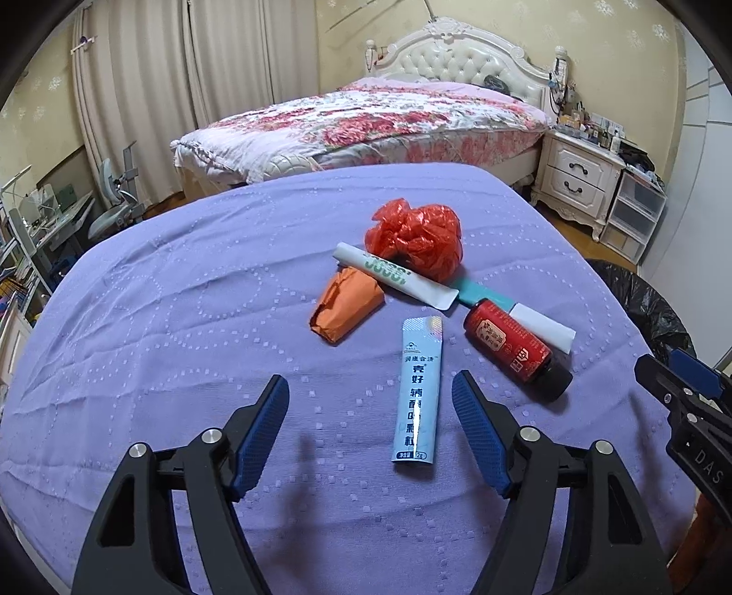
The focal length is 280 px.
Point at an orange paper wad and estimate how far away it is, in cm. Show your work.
Position in the image: (345, 304)
Opposite edges: (324, 290), (363, 320)
Size in pixels = sqrt((363 - 324)^2 + (320 - 290)^2) = 49 px
True size: about 3.1 cm
Depth = focal length * true size / size in pixels = 280 * 3.1 / 49 = 17.7 cm
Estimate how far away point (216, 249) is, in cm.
25.0
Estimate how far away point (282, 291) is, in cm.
20.0
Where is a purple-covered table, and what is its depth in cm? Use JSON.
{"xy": [183, 320], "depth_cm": 18.6}
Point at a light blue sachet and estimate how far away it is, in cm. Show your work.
Position in the image: (417, 389)
Opposite edges: (399, 387), (440, 390)
Size in pixels = sqrt((440 - 399)^2 + (390 - 387)^2) = 41 px
True size: about 2.0 cm
Depth = focal length * true size / size in pixels = 280 * 2.0 / 41 = 13.7 cm
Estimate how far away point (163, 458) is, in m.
0.062
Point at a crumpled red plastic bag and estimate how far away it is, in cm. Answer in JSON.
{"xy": [414, 238], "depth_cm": 18.7}
